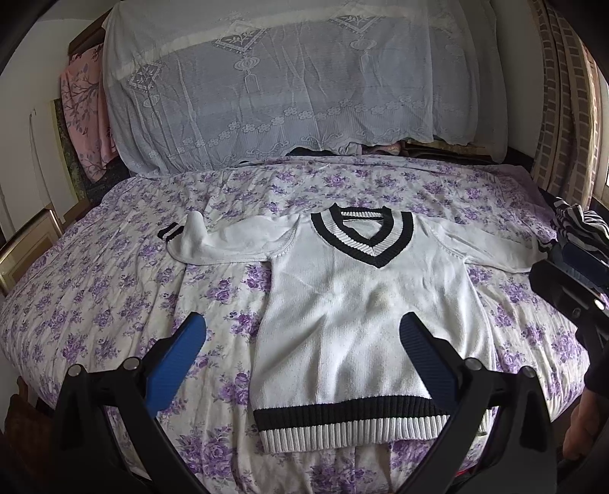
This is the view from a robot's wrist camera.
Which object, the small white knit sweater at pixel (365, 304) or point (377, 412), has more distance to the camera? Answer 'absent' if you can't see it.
The small white knit sweater at pixel (365, 304)
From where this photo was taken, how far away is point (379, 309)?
0.288 metres
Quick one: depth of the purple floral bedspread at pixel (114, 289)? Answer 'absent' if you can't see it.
0.353 metres
